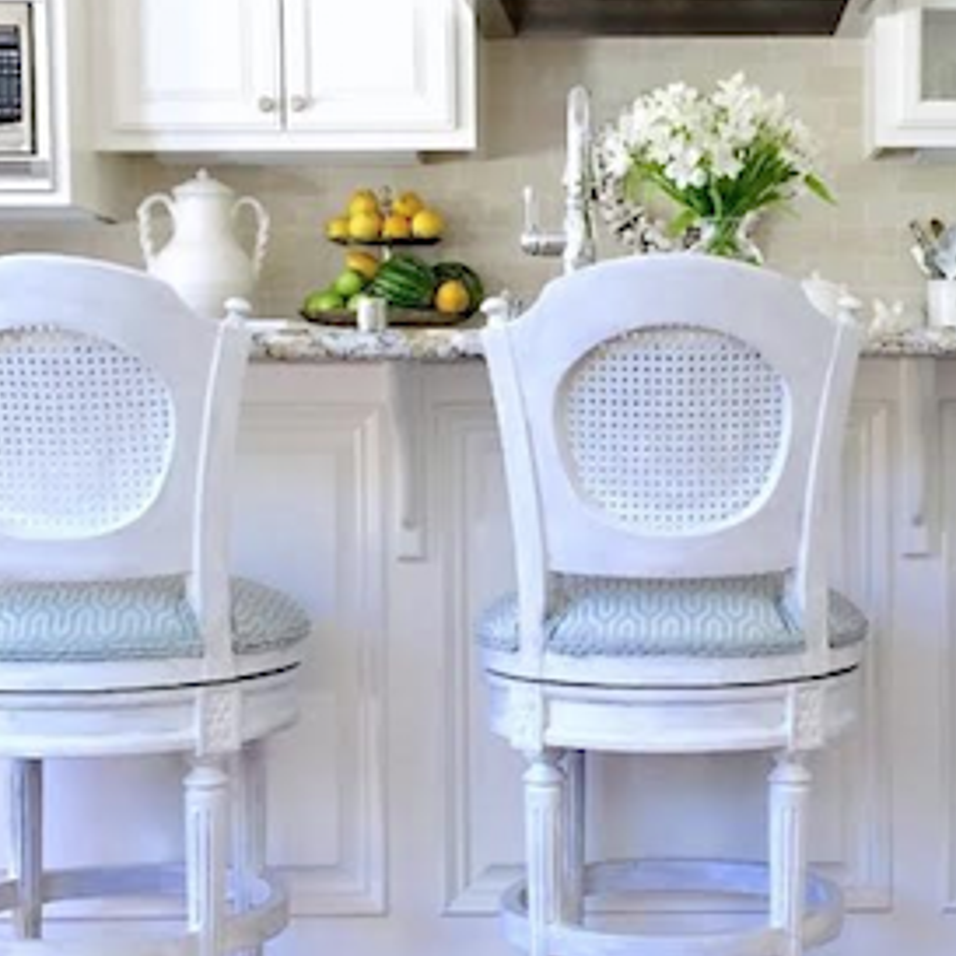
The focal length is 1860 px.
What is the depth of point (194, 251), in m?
3.992
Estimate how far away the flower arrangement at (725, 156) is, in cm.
241.8
